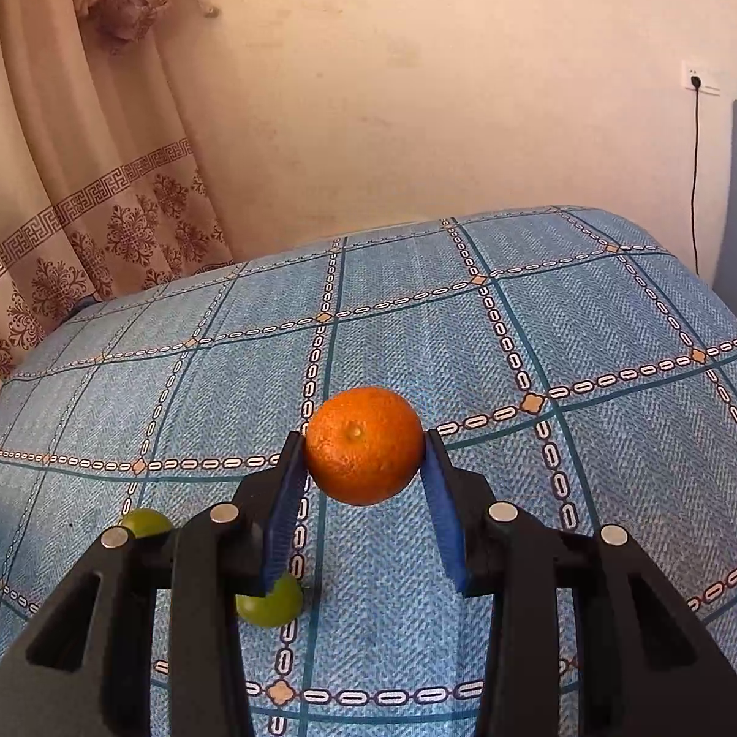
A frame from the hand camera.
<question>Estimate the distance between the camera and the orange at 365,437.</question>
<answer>4.2 inches.</answer>
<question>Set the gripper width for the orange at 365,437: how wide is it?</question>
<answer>1.4 inches.</answer>
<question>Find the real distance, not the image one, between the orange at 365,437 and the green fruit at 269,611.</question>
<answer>3.6 inches.</answer>
